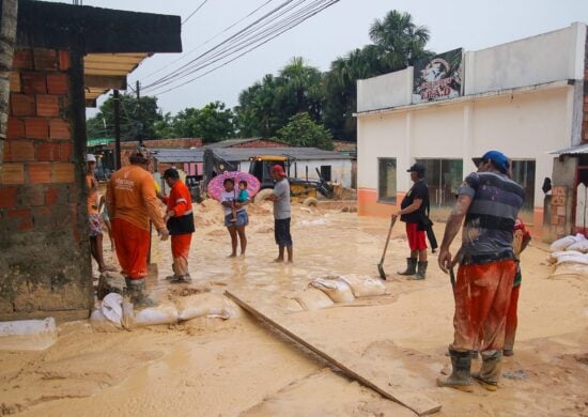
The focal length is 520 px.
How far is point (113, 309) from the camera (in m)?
5.047
